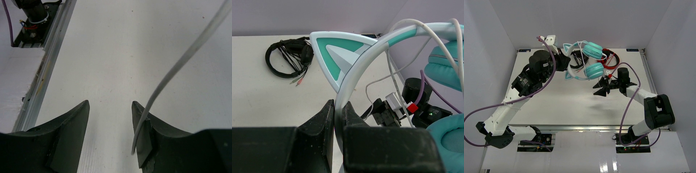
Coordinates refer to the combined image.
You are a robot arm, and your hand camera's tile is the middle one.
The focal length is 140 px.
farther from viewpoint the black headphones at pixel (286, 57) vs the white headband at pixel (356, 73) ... black headphones
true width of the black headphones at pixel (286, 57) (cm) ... 17.1
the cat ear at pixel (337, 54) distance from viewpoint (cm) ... 11.6
